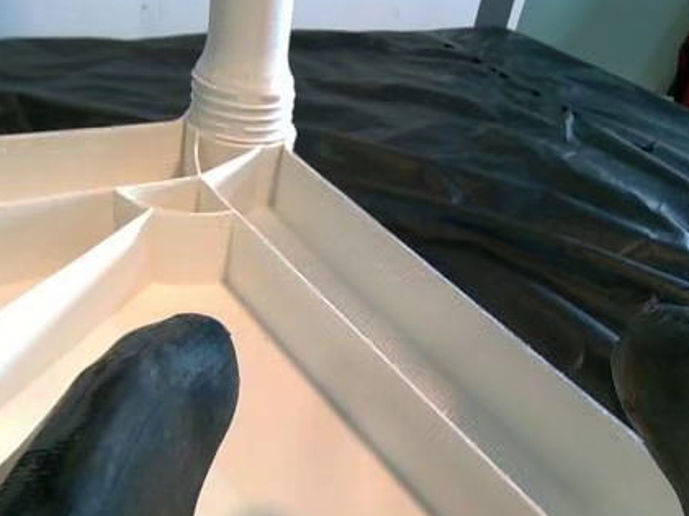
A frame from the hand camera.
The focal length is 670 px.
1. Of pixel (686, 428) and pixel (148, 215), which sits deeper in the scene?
Pixel (148, 215).
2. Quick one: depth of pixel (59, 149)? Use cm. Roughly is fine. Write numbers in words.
Thirty centimetres.
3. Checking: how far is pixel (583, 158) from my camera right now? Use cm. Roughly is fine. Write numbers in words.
Fifty-two centimetres.
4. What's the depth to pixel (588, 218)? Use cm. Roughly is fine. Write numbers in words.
Forty-four centimetres.
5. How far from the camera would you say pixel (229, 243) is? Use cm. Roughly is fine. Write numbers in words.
Twenty-seven centimetres.
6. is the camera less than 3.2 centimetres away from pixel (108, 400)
No.
